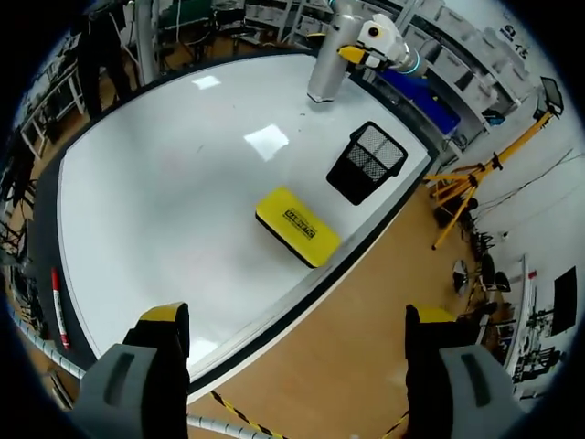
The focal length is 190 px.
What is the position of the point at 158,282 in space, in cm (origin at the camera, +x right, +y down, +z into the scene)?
(-17.7, 7.4, 19.1)

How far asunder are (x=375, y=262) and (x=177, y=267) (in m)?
1.187

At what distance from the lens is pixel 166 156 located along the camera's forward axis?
252 millimetres

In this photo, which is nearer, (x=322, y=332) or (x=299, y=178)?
(x=299, y=178)

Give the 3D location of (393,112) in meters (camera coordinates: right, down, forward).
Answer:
(0.305, -0.352, 0.483)

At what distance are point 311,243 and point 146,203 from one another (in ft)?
0.803

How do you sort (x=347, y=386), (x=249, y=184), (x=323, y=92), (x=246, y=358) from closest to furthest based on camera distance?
(x=246, y=358) → (x=249, y=184) → (x=323, y=92) → (x=347, y=386)

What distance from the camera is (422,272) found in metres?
1.254

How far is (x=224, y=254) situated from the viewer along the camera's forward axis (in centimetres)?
22.8

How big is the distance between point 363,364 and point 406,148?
3.861ft

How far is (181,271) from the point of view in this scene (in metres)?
0.205

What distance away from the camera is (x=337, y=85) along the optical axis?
0.282 metres

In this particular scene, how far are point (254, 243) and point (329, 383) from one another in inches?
43.30

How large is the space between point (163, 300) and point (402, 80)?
1.983m

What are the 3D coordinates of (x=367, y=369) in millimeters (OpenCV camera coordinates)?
(444, 919, 897)

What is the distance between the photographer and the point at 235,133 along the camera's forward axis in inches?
11.74

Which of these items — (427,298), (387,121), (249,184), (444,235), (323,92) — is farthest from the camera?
(444,235)

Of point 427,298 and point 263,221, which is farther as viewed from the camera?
point 427,298

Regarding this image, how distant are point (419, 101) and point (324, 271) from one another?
177.5 centimetres

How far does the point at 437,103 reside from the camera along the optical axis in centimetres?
105.1

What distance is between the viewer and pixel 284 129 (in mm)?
328

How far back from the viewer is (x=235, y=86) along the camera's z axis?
0.352m
